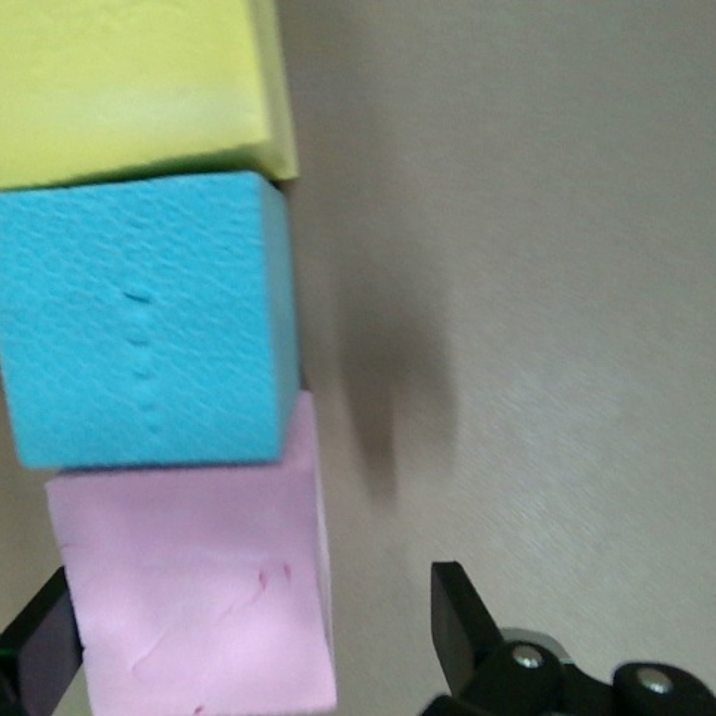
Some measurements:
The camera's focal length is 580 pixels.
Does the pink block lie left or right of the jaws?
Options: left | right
left
